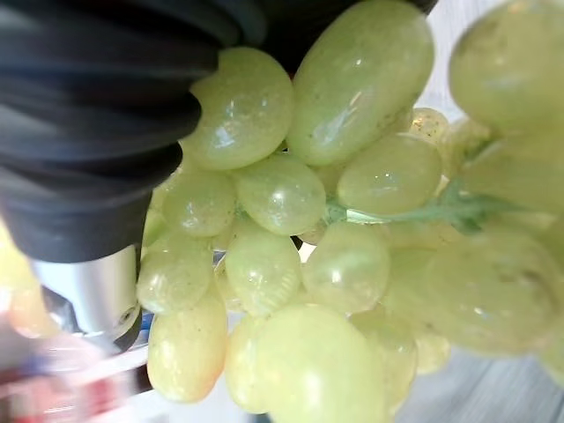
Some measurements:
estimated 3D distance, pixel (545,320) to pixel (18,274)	151 millimetres.
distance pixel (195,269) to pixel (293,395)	45 millimetres.
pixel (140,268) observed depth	83 millimetres.
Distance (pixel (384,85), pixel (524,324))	63 millimetres.
